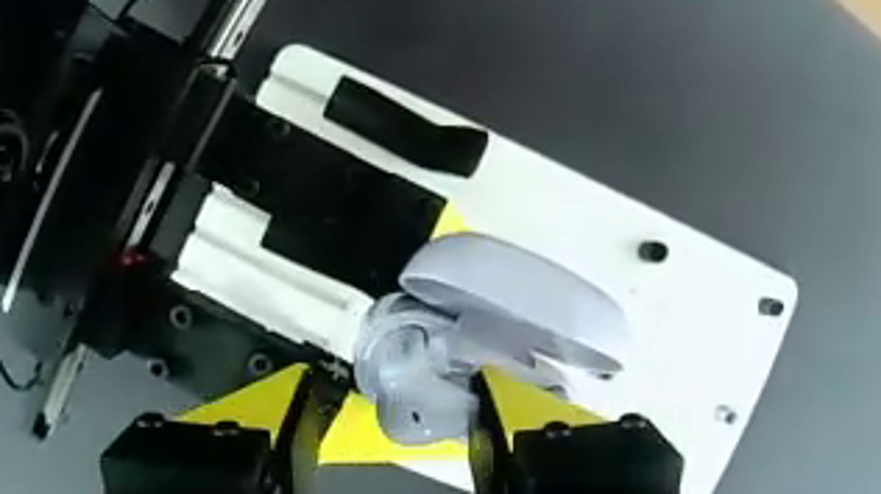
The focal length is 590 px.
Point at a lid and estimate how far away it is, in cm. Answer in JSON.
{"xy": [567, 319], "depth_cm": 10.2}
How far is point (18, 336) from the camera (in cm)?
10.6
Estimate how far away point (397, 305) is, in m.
0.114
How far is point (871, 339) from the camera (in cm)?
27.3
